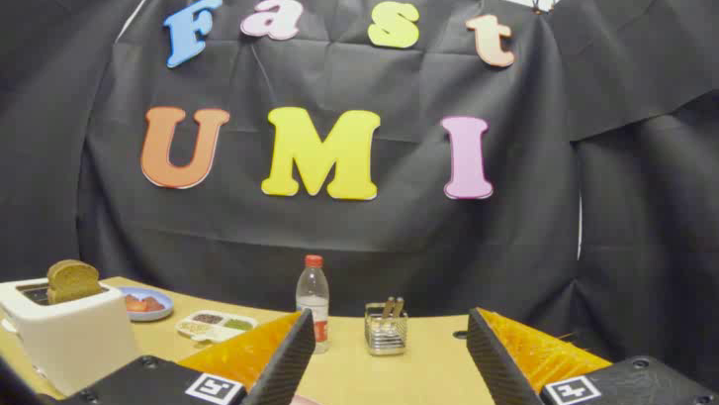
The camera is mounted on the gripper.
farther-by pixel (415, 67) vs the tabletop near (397, 393) (inches): 25
farther-by pixel (163, 250) vs pixel (633, 165) (inches): 9
pixel (492, 238) distance to camera (inches): 39
pixel (394, 158) range from camera (inches): 40
